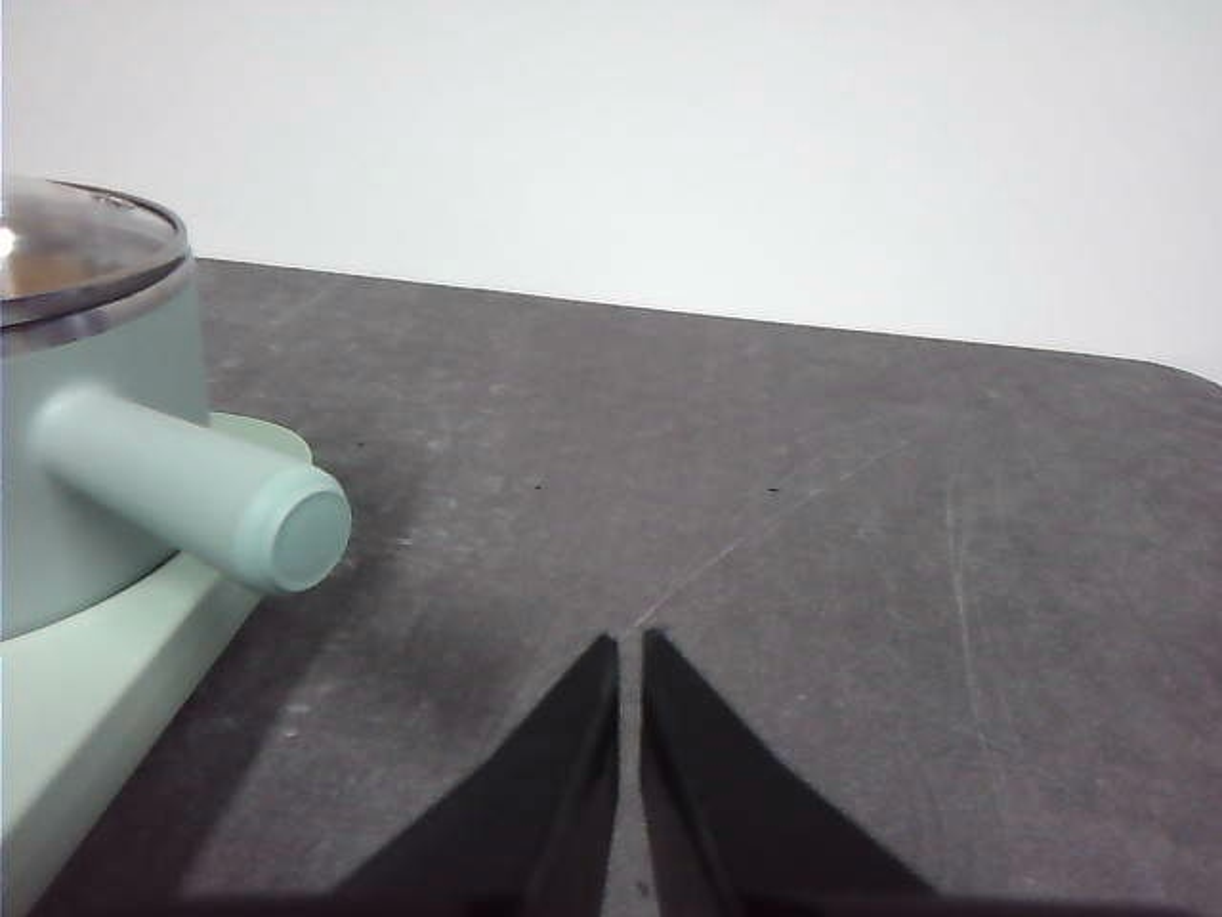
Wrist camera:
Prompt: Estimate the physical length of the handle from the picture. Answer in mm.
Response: 87 millimetres

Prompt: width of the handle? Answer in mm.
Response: 30 millimetres

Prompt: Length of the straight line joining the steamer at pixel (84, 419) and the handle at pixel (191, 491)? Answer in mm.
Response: 48 millimetres

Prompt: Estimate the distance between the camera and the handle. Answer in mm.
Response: 199 millimetres

